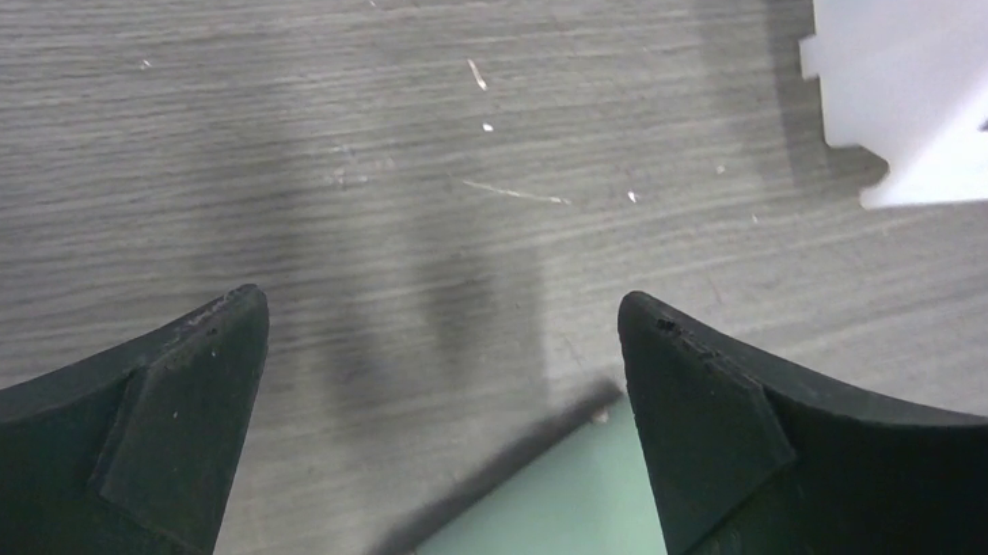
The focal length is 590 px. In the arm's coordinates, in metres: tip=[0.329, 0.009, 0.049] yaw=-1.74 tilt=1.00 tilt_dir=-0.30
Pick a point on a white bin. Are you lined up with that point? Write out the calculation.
White bin: at (914, 52)
Spot straight below the gripper: (421, 302)
Offset right in the picture ≈ 0.140 m
Offset up in the picture ≈ 0.074 m
Picture right, in the arm's axes = (cos(yaw), sin(yaw)) = (cos(-1.74), sin(-1.74)) = (-0.168, -0.986)
Picture up, in the arm's axes = (-sin(yaw), cos(yaw)) = (0.986, -0.168)
Move = offset right · picture right + offset up · picture up = 0.140 · (-0.168, -0.986) + 0.074 · (0.986, -0.168) = (0.049, -0.150) m
Goal = tip + move = (0.329, 0.009) + (0.049, -0.150) = (0.378, -0.141) m
Distance to move = √(0.049² + (-0.150)²) = 0.158 m
Lined up (within 0.02 m)? 0.158 ≥ 0.02, so no
